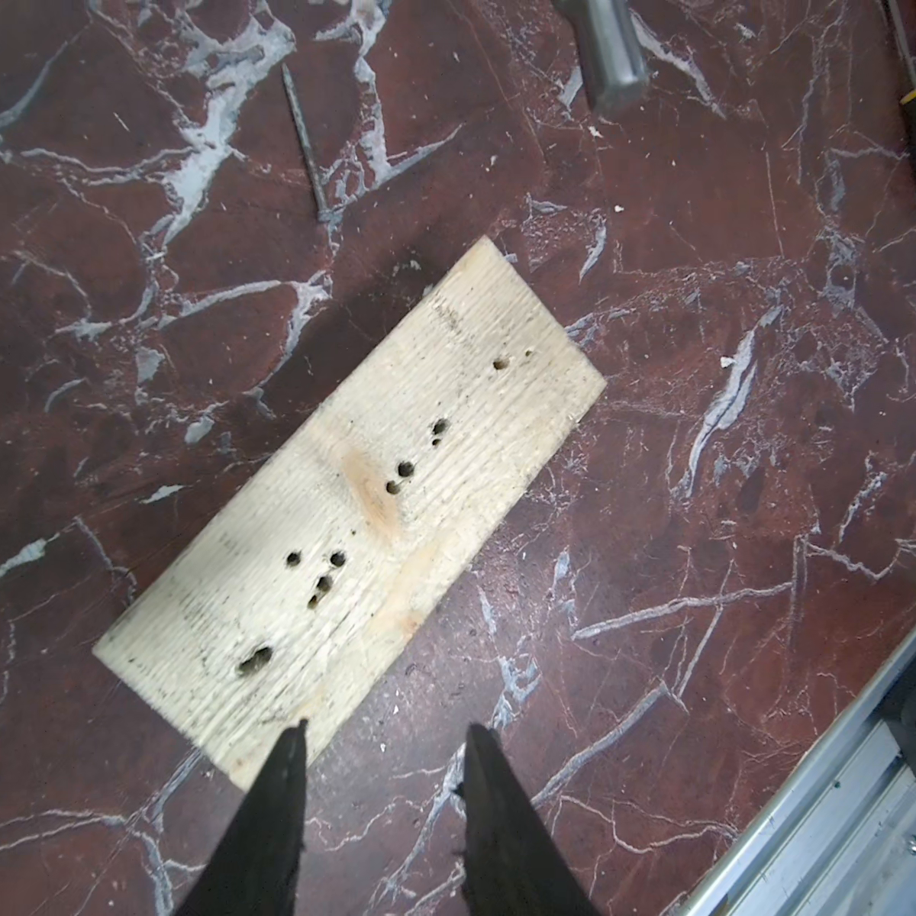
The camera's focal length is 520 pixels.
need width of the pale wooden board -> 0.08 m
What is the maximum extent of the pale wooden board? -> 0.20 m
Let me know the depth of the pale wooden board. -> 0.17 m
